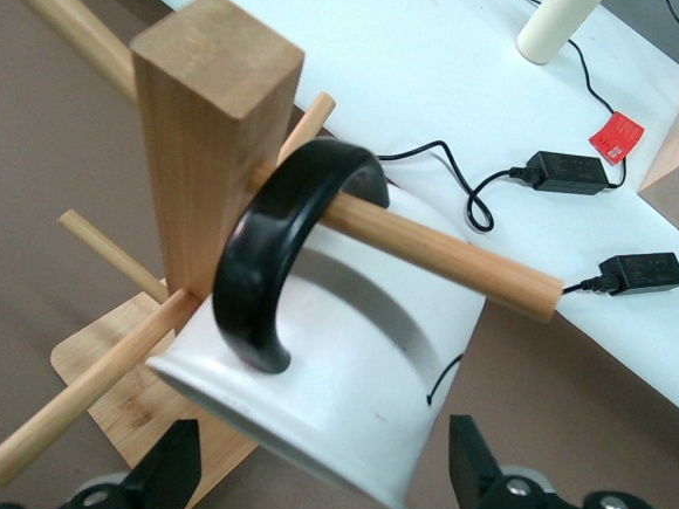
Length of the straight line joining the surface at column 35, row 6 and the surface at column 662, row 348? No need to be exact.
26in

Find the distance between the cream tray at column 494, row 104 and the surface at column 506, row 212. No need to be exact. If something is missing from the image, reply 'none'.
none

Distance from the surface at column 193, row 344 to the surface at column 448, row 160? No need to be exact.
20in

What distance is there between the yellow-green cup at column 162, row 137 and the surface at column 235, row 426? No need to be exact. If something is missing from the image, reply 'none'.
none

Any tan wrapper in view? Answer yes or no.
no

